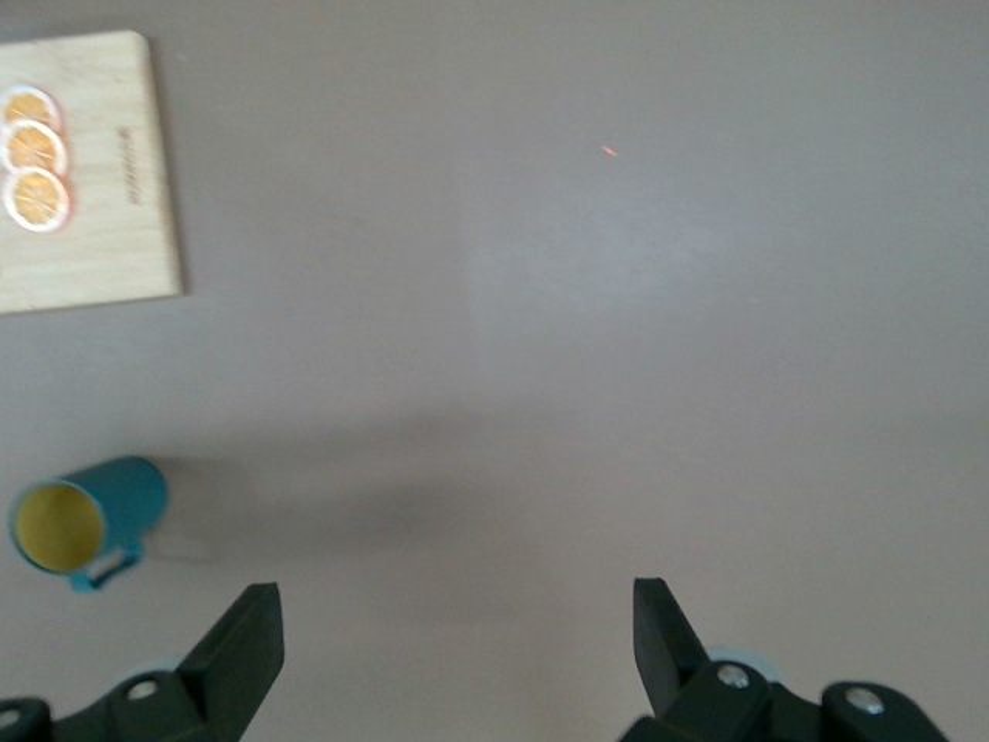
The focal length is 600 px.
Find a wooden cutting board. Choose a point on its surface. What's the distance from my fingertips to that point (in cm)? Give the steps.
Where the fingertips would meet: at (458, 591), depth ~ 16.4 cm
Wooden cutting board: at (115, 254), depth ~ 54.9 cm
Ahead = object depth - fingertip depth = 54.9 - 16.4 = 38.5 cm
Right of the fingertips ~ -34.4 cm
Down from the fingertips ~ -17.0 cm
Total distance = sqrt(ahead**2 + right**2 + down**2) = sqrt(38.5**2 + (-34.4)**2 + (-17.0)**2) = 54.4 cm
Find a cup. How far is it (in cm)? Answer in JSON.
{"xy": [81, 524], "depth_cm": 54.2}
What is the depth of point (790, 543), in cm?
57.4
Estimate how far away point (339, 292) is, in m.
0.564
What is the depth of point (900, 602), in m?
0.576
